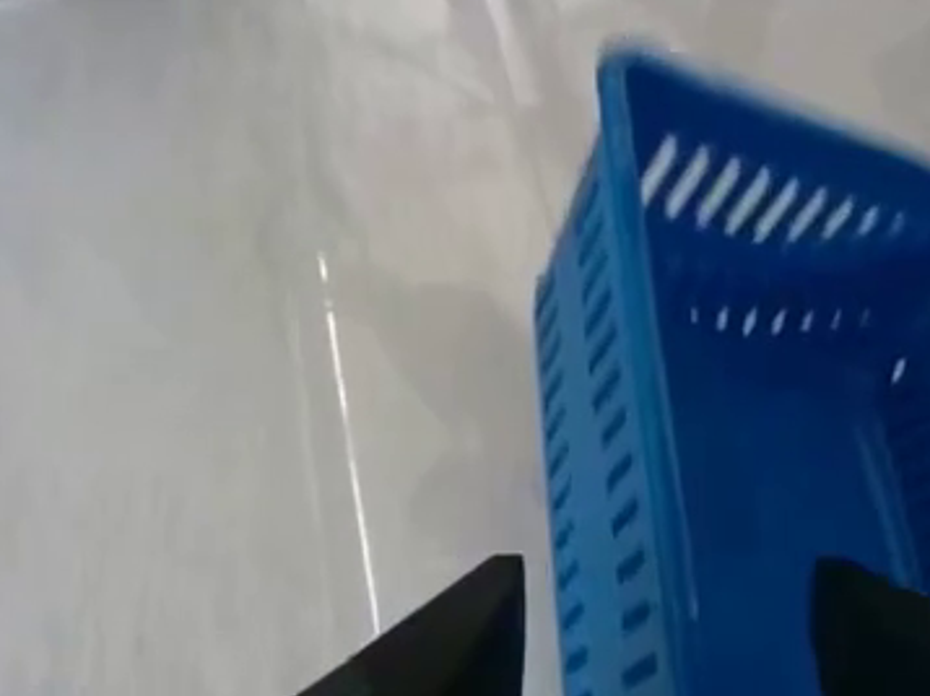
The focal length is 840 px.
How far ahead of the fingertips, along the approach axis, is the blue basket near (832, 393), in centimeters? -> 12.6
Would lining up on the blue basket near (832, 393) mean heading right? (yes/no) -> yes
